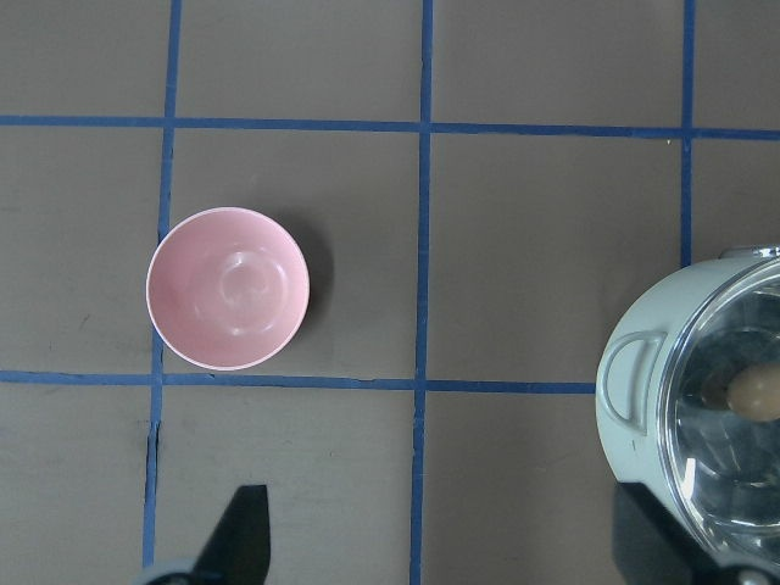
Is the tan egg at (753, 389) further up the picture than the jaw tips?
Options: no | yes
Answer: yes
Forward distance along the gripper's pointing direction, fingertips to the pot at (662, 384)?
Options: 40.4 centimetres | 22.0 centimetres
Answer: 22.0 centimetres
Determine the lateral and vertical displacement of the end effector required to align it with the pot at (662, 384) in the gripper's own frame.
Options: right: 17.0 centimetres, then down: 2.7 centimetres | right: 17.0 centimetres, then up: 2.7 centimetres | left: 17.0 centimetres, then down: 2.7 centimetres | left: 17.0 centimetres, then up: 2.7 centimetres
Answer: right: 17.0 centimetres, then down: 2.7 centimetres
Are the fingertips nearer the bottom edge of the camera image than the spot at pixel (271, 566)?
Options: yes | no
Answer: no
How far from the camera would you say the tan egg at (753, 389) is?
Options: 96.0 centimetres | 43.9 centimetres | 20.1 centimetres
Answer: 43.9 centimetres
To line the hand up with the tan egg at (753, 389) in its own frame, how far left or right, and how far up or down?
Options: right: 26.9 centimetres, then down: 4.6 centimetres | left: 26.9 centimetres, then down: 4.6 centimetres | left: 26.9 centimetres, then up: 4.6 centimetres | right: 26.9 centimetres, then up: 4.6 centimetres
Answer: right: 26.9 centimetres, then down: 4.6 centimetres
